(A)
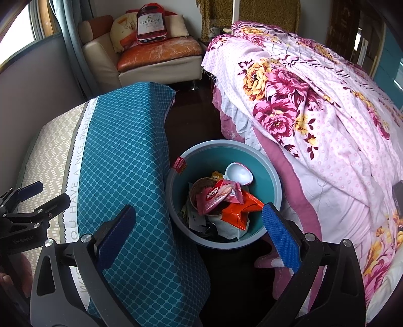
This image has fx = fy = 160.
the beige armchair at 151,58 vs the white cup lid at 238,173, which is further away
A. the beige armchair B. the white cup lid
A. the beige armchair
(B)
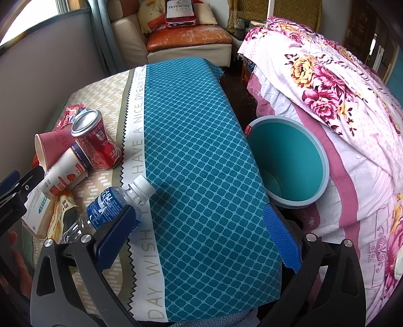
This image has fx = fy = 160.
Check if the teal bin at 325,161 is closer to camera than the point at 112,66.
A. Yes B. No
A. Yes
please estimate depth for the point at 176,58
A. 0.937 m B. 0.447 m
A. 0.937 m
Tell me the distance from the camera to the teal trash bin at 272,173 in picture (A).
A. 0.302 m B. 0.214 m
A. 0.302 m
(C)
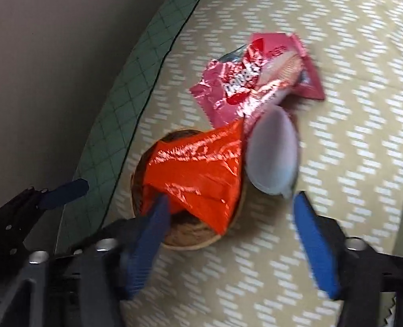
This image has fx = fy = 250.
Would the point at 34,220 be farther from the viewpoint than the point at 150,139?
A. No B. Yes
A. No
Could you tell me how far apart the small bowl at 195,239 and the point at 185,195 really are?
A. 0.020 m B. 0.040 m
B. 0.040 m
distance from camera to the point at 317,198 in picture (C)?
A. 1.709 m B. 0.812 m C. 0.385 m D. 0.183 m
D. 0.183 m
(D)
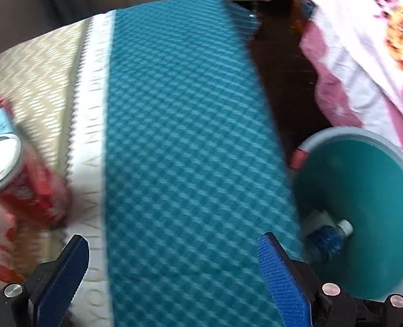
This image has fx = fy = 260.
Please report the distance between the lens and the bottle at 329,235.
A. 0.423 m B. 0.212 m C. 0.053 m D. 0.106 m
A. 0.423 m
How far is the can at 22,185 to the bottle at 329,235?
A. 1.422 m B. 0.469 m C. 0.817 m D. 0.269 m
B. 0.469 m
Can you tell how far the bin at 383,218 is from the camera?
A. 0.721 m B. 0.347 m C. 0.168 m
B. 0.347 m
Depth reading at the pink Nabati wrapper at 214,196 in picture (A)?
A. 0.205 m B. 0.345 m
B. 0.345 m
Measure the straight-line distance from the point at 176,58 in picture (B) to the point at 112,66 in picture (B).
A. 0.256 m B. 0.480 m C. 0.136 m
B. 0.480 m
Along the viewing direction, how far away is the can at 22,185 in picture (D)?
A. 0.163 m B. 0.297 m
A. 0.163 m
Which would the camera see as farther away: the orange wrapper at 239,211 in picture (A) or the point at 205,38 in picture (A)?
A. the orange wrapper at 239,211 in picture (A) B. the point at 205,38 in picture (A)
B. the point at 205,38 in picture (A)
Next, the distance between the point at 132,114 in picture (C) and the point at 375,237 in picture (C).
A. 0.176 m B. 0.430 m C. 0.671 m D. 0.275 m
D. 0.275 m
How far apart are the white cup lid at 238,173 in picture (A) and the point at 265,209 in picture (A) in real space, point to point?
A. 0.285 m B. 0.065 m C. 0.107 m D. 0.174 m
A. 0.285 m
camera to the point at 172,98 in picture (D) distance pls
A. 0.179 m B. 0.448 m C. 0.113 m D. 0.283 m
D. 0.283 m
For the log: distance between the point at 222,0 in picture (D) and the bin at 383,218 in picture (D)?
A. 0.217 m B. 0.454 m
B. 0.454 m
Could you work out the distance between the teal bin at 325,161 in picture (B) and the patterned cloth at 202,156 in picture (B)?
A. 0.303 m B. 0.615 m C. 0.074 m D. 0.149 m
A. 0.303 m
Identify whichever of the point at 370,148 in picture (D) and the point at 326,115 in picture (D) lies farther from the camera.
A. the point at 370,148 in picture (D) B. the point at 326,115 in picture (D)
B. the point at 326,115 in picture (D)
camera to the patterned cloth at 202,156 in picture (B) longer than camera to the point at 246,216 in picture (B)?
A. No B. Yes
B. Yes
